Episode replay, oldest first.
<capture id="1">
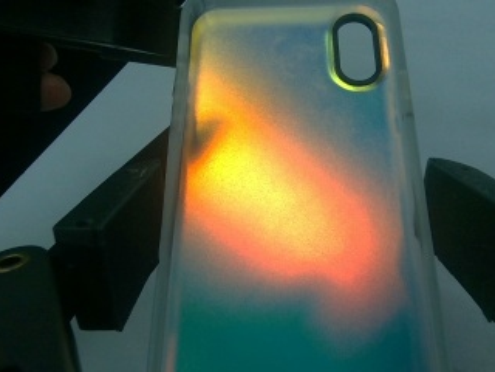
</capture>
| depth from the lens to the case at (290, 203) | 81 mm |
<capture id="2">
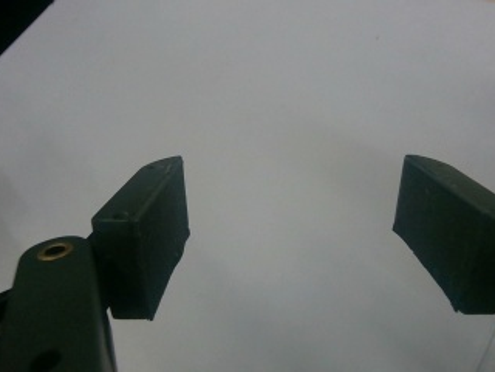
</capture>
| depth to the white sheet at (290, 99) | 240 mm |
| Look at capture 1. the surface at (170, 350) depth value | 75 mm |
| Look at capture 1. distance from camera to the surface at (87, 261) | 67 mm |
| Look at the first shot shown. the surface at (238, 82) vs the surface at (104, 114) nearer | the surface at (238, 82) |
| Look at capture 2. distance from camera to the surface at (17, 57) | 432 mm |
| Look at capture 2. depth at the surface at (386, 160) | 192 mm |
